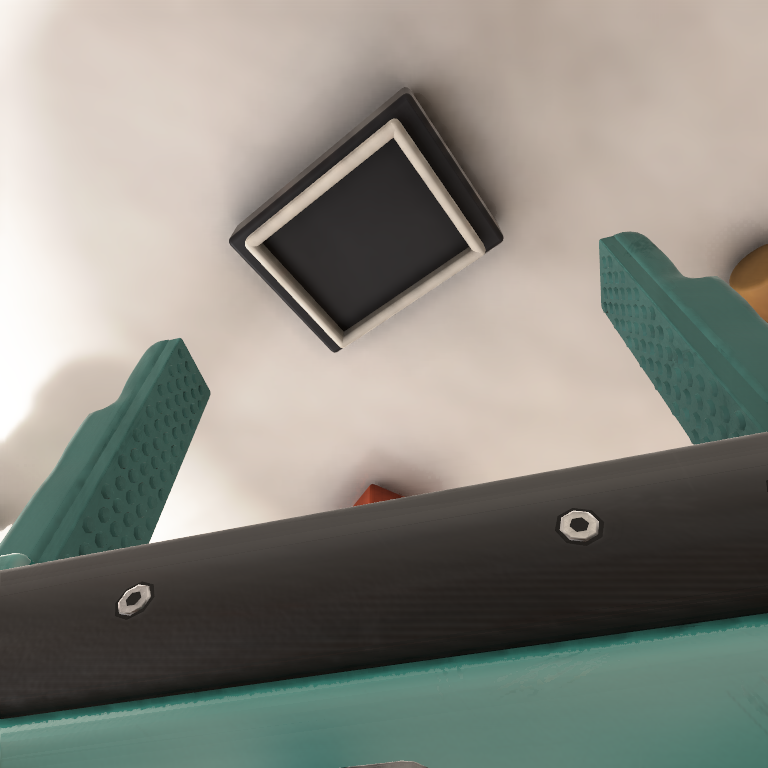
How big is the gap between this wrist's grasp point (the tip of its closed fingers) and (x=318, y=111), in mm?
88

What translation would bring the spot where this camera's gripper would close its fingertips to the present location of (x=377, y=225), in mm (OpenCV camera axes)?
(-3, -39, 46)

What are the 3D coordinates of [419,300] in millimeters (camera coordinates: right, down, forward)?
(15, -34, 232)

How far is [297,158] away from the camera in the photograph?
0.655ft

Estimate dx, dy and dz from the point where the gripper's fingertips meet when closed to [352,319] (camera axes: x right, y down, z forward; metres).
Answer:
(-0.013, -0.008, 0.067)

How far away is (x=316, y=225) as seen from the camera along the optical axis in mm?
197

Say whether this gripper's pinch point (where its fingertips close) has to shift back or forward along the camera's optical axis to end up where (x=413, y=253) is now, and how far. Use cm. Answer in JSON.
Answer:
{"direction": "forward", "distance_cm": 5.2}

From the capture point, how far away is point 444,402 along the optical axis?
0.861 ft

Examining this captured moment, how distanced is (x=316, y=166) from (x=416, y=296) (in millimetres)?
56

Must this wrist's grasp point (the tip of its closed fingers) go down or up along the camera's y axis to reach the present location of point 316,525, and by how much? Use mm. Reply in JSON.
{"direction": "down", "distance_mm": 33}

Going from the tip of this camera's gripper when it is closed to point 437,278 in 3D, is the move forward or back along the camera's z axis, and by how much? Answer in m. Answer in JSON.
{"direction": "forward", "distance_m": 0.050}

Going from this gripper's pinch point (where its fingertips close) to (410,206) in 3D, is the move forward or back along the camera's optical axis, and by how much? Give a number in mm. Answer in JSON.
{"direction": "forward", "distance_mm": 42}

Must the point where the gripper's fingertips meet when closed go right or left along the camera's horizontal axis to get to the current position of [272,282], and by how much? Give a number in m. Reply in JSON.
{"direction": "left", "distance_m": 0.042}

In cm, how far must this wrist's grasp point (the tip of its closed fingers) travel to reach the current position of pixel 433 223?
6.2

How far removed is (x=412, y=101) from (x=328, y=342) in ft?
0.30

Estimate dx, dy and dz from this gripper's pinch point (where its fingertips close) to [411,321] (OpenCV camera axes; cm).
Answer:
(1.0, -1.0, 8.6)

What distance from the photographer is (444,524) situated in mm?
63

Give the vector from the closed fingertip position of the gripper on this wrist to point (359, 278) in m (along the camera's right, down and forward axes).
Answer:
(-0.010, -0.022, 0.057)

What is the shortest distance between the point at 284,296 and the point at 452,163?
0.08m

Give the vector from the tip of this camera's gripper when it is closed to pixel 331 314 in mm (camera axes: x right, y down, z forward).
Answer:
(-21, -10, 66)
